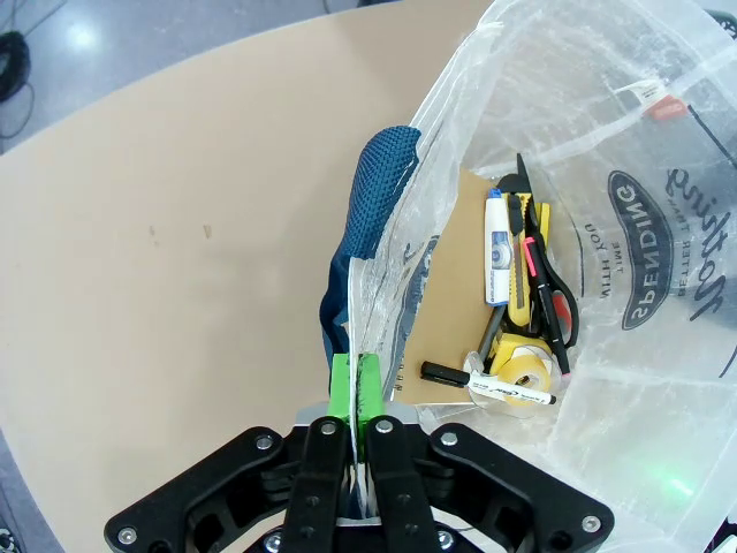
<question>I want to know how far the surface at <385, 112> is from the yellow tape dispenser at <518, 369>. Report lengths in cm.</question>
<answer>27.5cm</answer>
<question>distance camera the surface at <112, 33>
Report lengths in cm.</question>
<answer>114.9cm</answer>
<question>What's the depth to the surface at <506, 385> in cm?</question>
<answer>33.8cm</answer>
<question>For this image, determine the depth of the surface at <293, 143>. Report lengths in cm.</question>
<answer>38.4cm</answer>
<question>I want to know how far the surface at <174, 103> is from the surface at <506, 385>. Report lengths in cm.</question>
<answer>42.1cm</answer>
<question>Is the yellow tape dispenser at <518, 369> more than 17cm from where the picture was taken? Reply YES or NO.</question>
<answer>YES</answer>
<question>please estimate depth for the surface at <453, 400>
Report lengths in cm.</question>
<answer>34.3cm</answer>
